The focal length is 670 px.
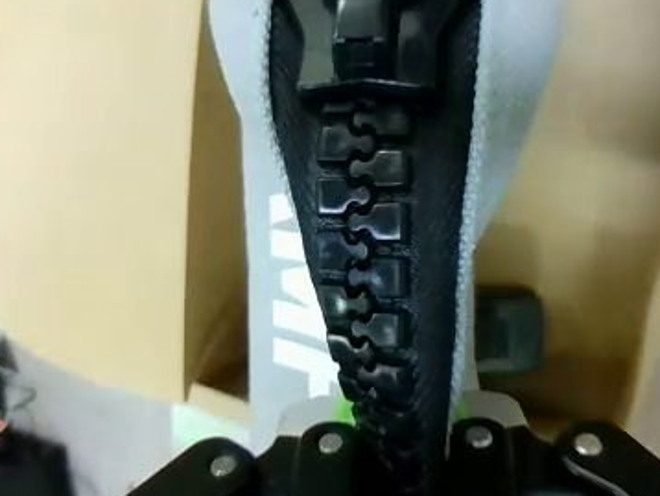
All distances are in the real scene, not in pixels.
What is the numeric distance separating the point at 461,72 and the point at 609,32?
0.621 feet

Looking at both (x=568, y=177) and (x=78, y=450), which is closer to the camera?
(x=568, y=177)

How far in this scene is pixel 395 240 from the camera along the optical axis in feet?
0.33

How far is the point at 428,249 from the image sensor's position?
0.10 meters

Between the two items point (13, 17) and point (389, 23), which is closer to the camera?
point (389, 23)

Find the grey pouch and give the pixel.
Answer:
(270, 255)

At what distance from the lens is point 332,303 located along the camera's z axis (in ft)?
0.34

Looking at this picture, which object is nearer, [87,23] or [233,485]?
[233,485]

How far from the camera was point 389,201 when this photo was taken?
4.01 inches

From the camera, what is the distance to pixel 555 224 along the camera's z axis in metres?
0.29

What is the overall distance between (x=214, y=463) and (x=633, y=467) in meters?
0.07

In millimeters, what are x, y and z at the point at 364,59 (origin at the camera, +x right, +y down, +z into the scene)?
(5, -30, 104)

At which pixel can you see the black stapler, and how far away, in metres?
[518,329], 0.268 metres

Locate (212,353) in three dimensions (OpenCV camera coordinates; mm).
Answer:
(-53, 47, 297)

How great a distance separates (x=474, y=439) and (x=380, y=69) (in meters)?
0.06

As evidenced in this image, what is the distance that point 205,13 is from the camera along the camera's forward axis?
9.82 inches

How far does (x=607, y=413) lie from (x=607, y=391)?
0.036 feet

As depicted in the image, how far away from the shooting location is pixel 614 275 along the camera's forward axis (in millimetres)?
279

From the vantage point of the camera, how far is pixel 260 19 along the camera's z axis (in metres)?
0.12
